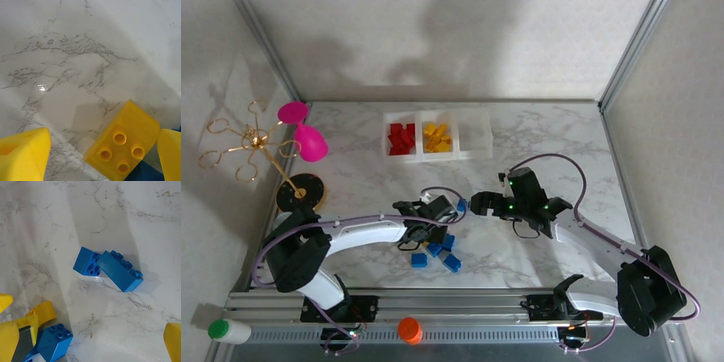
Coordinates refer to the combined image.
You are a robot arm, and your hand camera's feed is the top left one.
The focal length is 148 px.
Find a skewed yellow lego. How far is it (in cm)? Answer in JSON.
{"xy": [123, 144], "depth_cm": 10.4}
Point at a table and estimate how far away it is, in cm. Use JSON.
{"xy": [77, 56], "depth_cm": 12.1}
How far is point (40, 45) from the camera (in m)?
0.122
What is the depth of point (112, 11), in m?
0.116
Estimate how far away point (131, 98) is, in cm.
12.2
